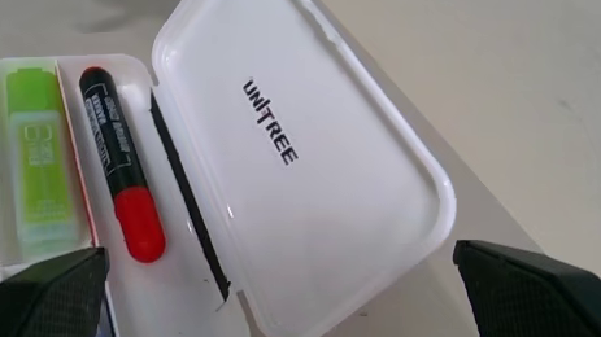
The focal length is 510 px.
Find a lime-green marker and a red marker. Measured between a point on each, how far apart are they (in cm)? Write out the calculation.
Lime-green marker: at (39, 160), depth ≈ 23.6 cm
Red marker: at (135, 206), depth ≈ 22.4 cm
Gap across the image ≈ 5.2 cm
Depth gap = 23.6 - 22.4 = 1.2 cm
Total distance = √(gap across the image² + depth gap²) = √(5.2² + 1.2²) = 5.3 cm
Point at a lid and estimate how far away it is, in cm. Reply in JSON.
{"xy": [325, 196], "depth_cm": 18.3}
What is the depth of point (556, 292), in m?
0.071
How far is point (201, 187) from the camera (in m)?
0.243
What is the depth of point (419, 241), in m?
0.153
